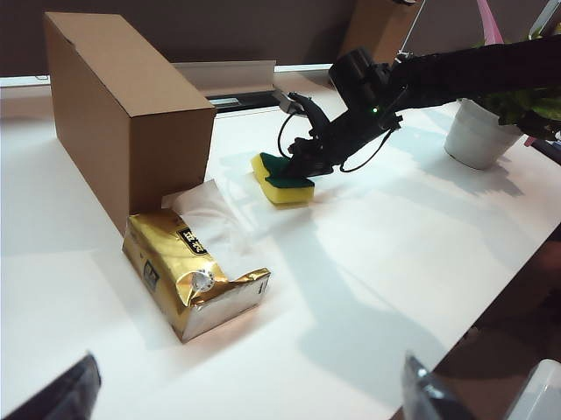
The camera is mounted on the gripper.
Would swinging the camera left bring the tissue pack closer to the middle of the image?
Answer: yes
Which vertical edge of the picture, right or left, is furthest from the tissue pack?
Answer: right
